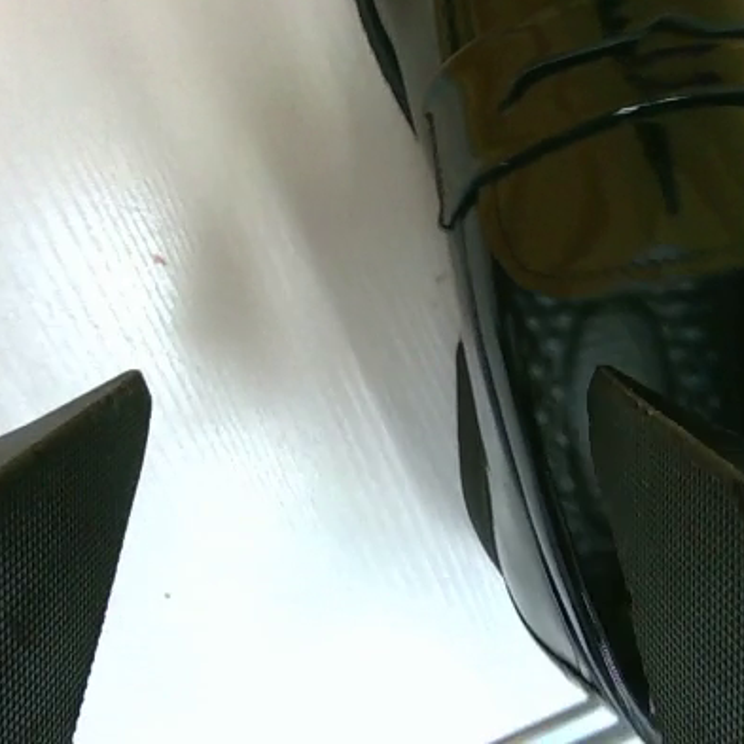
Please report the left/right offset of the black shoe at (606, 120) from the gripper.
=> right by 4.7 centimetres
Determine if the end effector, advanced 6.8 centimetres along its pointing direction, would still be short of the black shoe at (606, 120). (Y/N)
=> N
